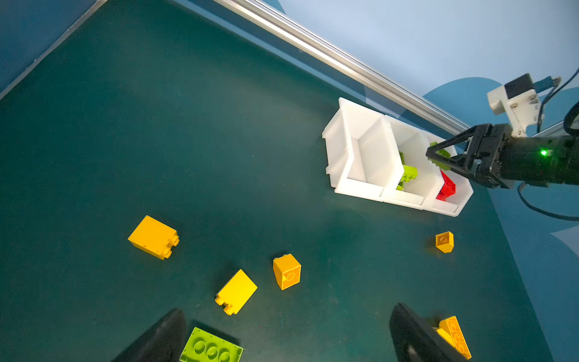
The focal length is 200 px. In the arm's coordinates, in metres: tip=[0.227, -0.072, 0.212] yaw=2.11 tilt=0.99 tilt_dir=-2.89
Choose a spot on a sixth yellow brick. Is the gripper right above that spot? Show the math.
Sixth yellow brick: at (153, 237)
Going straight down, the gripper lands at: (228, 298)
Error right in the picture ≈ -0.091 m
Error up in the picture ≈ 0.059 m
Picture right, in the arm's axes = (cos(yaw), sin(yaw)) = (cos(2.11), sin(2.11)) = (-0.513, 0.858)
Picture up, in the arm's axes = (-sin(yaw), cos(yaw)) = (-0.858, -0.513)
Move = error right * picture right + error up * picture up = -0.091 * (-0.513, 0.858) + 0.059 * (-0.858, -0.513) = (-0.004, -0.108) m
Goal = tip + move = (0.227, -0.072) + (-0.004, -0.108) = (0.223, -0.180) m
Distance to move = sqrt((-0.004)^2 + (-0.108)^2) = 0.108 m
Lined up (within 0.02 m)? 0.108 >= 0.02, so no
